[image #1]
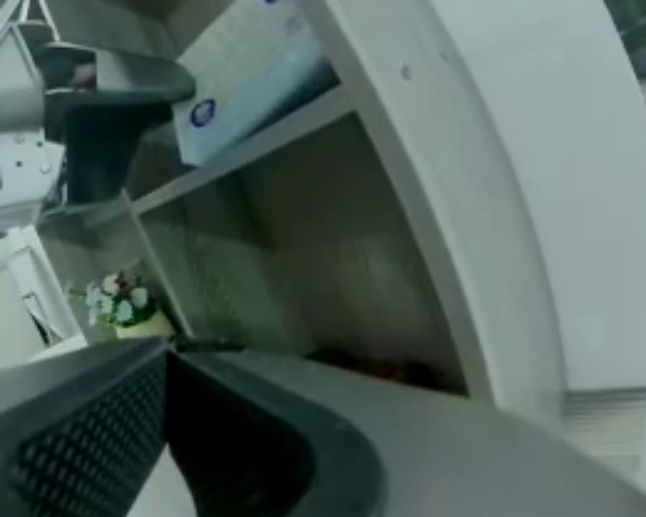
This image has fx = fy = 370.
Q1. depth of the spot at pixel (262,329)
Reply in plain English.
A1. I'd say 41.6 centimetres.

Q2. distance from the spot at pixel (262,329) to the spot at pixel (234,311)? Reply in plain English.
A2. I'd say 4.1 centimetres.

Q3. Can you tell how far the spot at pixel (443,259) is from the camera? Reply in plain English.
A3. It's about 16.6 centimetres away.

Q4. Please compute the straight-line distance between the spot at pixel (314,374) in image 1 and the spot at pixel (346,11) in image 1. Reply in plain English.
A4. Roughly 13.3 centimetres in a straight line.

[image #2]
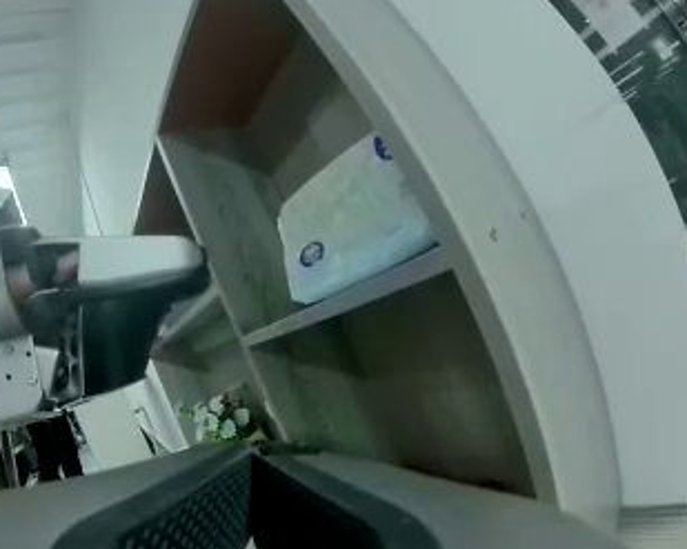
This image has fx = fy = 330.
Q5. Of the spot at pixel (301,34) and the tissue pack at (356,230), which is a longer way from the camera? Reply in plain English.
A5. The farther one is the spot at pixel (301,34).

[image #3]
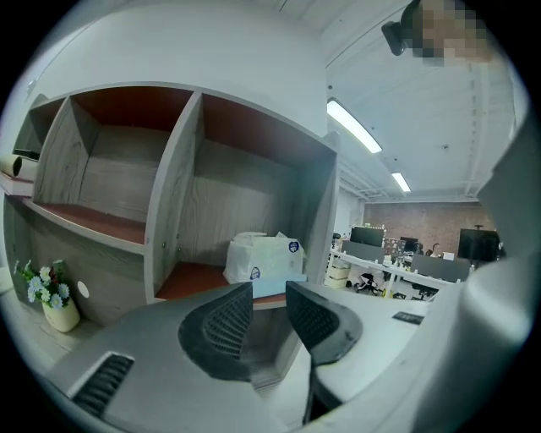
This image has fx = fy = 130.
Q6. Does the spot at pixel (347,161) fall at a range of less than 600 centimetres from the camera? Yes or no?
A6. Yes.

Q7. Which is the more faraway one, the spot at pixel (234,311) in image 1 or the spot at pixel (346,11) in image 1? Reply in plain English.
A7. The more distant is the spot at pixel (234,311) in image 1.

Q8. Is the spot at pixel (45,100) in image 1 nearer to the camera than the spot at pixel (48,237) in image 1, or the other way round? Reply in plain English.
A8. The spot at pixel (45,100) in image 1 is nearer the lens.

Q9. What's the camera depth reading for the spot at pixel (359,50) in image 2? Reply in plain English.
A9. Its depth is about 16.8 centimetres.

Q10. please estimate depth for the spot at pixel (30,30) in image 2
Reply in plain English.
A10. Roughly 102.6 centimetres.

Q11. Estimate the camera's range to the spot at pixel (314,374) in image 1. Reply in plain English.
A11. 10.1 centimetres.

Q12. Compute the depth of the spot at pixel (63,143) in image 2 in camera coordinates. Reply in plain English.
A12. 185.2 centimetres from the camera.

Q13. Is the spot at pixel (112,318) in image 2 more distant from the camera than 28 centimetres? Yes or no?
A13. No.

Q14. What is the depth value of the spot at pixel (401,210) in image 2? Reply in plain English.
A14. 21.4 centimetres from the camera.

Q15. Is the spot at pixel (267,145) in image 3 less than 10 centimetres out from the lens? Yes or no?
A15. No.

